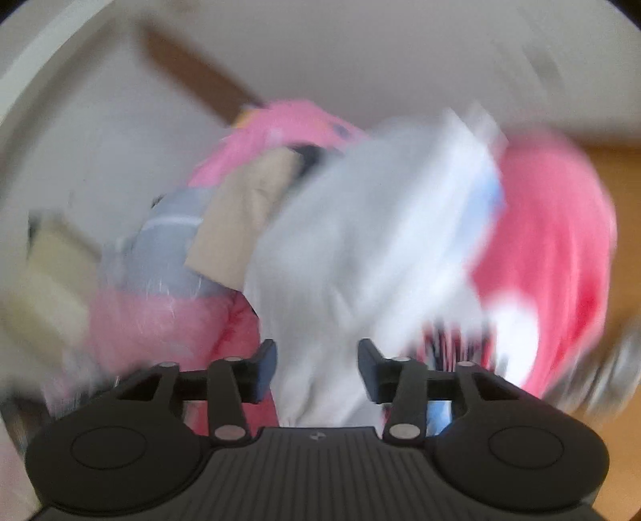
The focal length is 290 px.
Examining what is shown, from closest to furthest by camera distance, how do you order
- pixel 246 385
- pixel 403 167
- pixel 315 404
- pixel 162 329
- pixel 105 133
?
1. pixel 246 385
2. pixel 315 404
3. pixel 403 167
4. pixel 162 329
5. pixel 105 133

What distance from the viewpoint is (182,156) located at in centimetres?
233.6

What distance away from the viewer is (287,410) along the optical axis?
167mm

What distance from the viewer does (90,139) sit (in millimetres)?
1855

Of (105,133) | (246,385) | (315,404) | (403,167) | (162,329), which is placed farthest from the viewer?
(105,133)

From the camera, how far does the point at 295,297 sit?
0.206 m

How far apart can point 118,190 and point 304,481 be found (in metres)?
2.815

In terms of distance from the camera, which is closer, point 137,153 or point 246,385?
point 246,385

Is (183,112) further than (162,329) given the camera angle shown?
Yes

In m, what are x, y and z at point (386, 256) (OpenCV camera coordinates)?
(0.040, -0.011, 0.173)

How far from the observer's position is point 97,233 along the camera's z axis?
81.28 inches

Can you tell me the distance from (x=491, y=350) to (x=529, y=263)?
8.1 cm

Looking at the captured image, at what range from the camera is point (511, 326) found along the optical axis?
0.199 m

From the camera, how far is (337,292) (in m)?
0.184

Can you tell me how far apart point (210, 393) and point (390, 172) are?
0.654 feet

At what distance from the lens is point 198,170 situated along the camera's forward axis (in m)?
0.586

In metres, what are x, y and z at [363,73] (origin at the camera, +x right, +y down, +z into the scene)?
(0.188, -0.869, 1.064)

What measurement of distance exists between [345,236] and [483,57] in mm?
956

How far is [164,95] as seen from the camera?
2.090m

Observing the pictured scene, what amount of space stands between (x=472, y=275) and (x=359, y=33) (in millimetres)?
1123

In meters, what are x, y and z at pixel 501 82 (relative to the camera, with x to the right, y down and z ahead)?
(0.606, -0.641, 0.702)

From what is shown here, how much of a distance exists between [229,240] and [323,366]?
1.068 feet

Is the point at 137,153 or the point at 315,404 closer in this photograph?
the point at 315,404
